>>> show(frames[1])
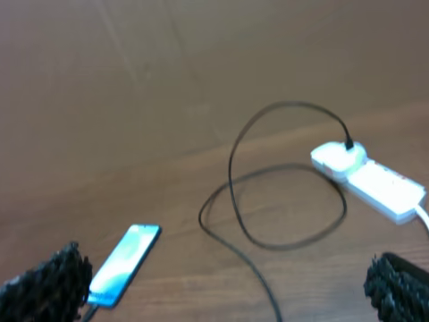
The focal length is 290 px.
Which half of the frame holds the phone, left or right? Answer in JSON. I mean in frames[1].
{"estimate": "left"}
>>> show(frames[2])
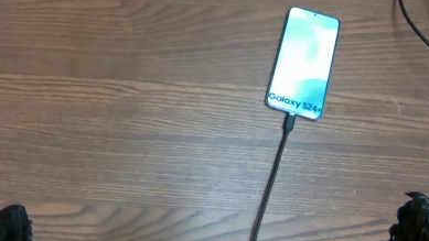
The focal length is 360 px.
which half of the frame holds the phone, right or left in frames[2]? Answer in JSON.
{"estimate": "right"}
